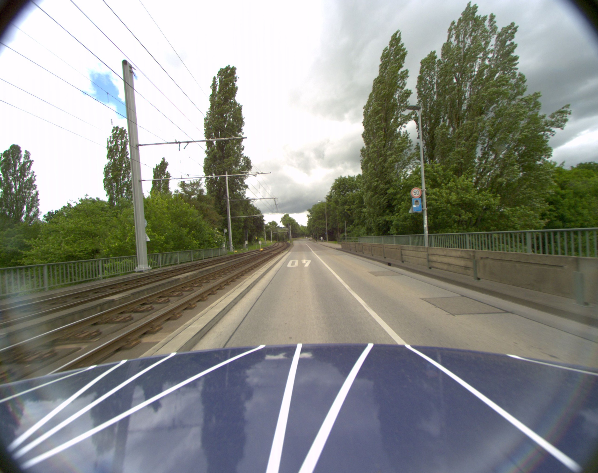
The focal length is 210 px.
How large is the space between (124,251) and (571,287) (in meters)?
20.8

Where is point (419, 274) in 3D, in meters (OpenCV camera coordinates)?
(4.53, 1.35, 7.95)

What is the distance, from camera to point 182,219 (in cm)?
2032

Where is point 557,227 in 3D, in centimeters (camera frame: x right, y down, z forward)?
(3300, -142, 2689)

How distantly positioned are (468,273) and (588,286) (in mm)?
2532

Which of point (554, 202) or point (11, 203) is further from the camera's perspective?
point (11, 203)

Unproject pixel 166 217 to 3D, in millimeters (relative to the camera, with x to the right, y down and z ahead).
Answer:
(-11219, -1774, 17576)

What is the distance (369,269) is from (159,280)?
35.3 ft

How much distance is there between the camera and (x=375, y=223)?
28519 mm

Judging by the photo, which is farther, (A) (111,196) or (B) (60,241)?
(A) (111,196)

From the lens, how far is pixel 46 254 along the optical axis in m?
19.3

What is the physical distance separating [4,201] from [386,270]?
224 feet

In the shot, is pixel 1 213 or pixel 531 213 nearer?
pixel 531 213

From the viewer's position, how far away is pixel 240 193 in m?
35.8

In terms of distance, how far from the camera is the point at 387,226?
2692 centimetres

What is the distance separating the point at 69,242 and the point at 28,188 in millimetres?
42021

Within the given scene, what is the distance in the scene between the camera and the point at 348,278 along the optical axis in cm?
859

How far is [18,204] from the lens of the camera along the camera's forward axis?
1610 inches

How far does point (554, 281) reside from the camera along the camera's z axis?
3873 millimetres

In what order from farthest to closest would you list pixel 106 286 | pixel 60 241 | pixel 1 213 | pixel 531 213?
pixel 1 213, pixel 60 241, pixel 531 213, pixel 106 286

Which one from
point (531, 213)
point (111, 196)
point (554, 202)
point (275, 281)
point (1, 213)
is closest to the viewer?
point (275, 281)

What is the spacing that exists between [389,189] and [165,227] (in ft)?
84.8

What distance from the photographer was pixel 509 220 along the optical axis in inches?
744
